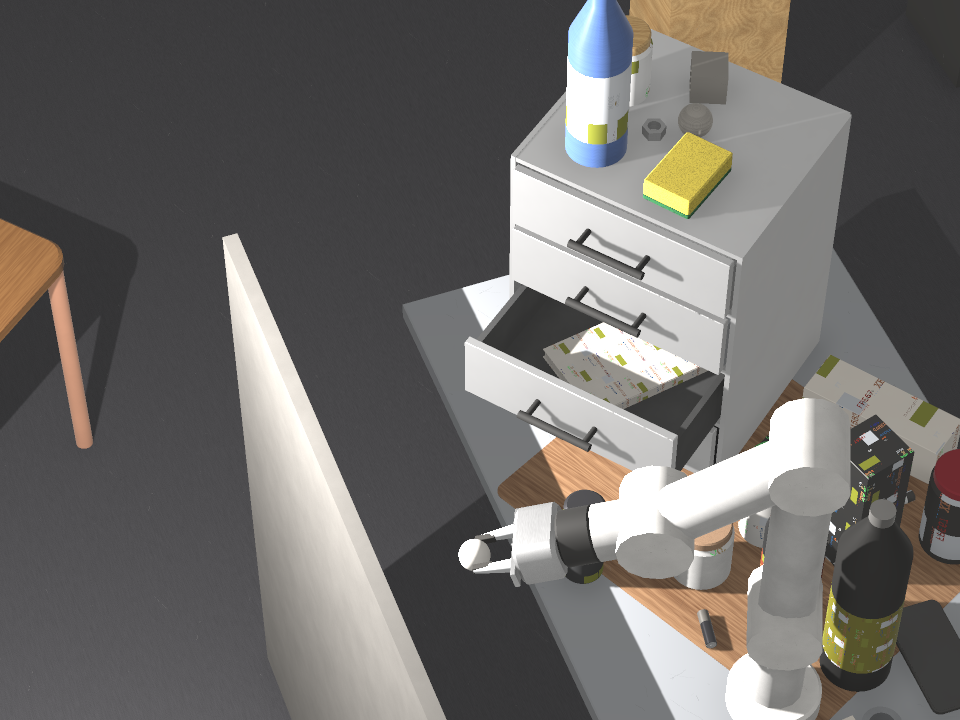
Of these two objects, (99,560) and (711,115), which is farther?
(99,560)

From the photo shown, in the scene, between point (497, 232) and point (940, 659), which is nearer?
point (940, 659)

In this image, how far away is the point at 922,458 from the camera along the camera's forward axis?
3.54m

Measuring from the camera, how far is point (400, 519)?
14.659 ft

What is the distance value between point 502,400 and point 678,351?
23.9 cm

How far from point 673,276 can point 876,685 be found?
55.9 centimetres

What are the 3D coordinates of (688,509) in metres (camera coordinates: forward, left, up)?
(3.045, -0.231, -0.165)

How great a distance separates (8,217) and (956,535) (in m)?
2.11

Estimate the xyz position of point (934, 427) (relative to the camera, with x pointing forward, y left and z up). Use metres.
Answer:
(3.539, -0.585, -0.087)

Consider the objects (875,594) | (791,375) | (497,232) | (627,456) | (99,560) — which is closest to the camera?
(875,594)

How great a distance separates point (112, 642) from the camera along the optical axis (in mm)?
4314

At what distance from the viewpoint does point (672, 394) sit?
11.521 feet

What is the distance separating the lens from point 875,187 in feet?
16.23

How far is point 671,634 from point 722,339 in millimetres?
376

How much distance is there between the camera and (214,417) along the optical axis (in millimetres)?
4605

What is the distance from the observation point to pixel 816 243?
349.9cm

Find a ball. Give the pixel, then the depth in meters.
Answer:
(473, 553), 3.152 meters

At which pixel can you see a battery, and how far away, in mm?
[707,628], 3402 mm

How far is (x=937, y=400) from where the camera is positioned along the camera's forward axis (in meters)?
4.63
